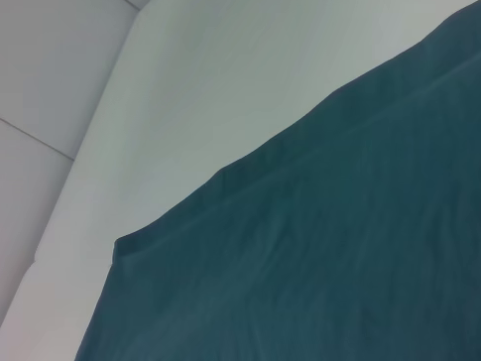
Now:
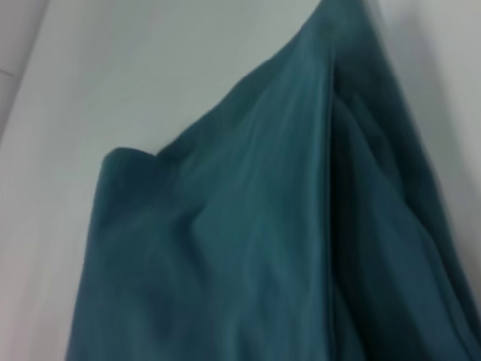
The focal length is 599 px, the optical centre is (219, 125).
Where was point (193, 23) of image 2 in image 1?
[245, 119]
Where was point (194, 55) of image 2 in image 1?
[245, 149]
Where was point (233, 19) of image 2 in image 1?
[283, 119]
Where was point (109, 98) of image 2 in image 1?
[160, 185]
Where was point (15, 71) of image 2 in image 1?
[70, 153]
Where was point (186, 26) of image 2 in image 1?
[238, 122]
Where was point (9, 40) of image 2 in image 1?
[67, 123]
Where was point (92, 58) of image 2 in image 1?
[145, 145]
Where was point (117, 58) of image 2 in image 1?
[169, 146]
